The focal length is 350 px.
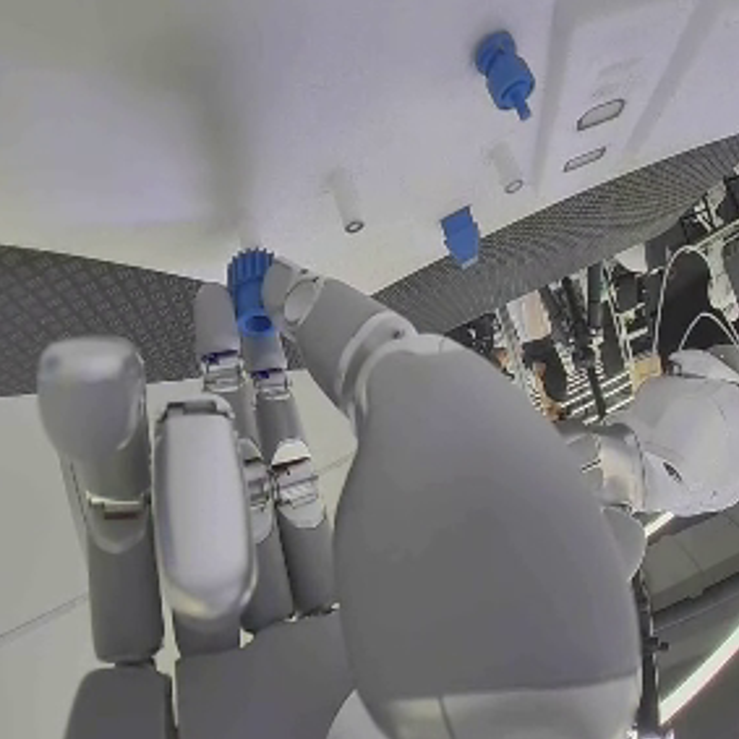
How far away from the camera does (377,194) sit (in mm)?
153

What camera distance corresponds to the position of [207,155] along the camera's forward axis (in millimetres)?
93

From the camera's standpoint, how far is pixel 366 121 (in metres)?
0.108

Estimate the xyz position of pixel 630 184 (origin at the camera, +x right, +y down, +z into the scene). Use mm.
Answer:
(217, -127, 236)

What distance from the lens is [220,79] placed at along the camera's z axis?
7.2 cm

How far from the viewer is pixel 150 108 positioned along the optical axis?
0.069 metres

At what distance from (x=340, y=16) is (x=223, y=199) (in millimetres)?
67

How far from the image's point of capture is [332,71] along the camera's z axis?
0.277 feet

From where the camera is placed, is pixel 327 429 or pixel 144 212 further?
pixel 327 429

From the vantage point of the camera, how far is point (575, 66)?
0.095m

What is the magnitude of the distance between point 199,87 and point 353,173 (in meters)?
0.071

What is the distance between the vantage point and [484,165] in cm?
15.8

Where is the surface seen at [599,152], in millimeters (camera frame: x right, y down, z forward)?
(126, -98, 160)

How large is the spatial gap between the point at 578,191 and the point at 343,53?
0.217 meters

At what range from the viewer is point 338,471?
53.16 inches

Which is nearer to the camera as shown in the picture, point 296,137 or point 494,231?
point 296,137

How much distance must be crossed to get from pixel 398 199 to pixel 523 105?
0.079 meters

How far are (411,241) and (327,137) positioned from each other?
11.6 cm

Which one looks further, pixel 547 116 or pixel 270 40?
pixel 547 116

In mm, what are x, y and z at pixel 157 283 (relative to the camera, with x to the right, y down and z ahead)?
(-102, -35, 152)

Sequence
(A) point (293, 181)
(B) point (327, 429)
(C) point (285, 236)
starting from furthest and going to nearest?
(B) point (327, 429)
(C) point (285, 236)
(A) point (293, 181)

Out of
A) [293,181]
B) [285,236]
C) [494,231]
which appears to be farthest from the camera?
[494,231]

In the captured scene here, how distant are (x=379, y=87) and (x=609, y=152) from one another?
0.155 m
